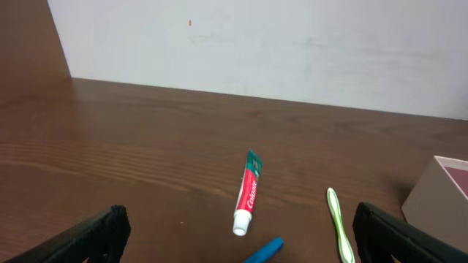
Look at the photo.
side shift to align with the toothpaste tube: 15mm right
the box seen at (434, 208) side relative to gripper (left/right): right
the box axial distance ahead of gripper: 119mm
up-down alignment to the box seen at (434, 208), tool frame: 111mm down
